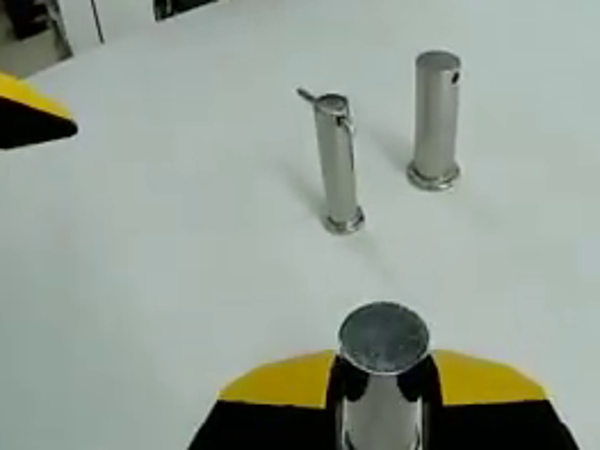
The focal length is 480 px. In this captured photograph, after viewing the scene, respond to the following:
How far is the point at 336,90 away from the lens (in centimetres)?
30.2

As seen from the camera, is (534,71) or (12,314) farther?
(534,71)

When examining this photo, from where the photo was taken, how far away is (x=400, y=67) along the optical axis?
0.31 meters

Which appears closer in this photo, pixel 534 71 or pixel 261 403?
pixel 261 403

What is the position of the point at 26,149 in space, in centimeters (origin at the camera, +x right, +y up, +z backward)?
(-19.3, 4.4, -29.5)

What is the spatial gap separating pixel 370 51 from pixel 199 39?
0.502 feet

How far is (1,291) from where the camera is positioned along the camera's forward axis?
206 mm

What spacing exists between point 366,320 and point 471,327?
7.9 cm

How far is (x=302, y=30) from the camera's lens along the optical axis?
37.8 cm

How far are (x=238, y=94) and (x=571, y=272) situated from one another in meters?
0.23

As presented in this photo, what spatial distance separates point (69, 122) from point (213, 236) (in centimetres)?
8.3

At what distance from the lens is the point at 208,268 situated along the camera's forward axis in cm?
20.7

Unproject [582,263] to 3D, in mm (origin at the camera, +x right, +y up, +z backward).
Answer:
(118, -21, -179)

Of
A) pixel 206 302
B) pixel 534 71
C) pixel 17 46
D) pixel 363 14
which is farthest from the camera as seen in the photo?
pixel 17 46

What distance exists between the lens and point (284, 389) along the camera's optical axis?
0.10 metres

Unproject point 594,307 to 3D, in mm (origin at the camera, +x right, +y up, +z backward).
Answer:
(114, -37, -164)

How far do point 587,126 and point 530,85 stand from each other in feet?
0.18

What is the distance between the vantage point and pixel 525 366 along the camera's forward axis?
154 millimetres

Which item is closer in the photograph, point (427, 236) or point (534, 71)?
point (427, 236)

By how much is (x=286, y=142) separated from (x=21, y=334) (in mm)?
172

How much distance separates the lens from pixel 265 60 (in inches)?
13.53

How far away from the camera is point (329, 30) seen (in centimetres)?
37.3

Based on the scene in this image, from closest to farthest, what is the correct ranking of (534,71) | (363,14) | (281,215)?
(281,215) < (534,71) < (363,14)
